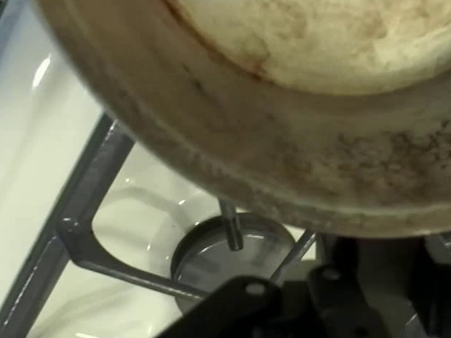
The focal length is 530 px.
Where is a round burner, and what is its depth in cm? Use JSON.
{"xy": [208, 264], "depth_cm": 30.7}
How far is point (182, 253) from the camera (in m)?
0.32
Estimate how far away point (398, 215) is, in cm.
12.1
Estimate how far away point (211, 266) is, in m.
0.31
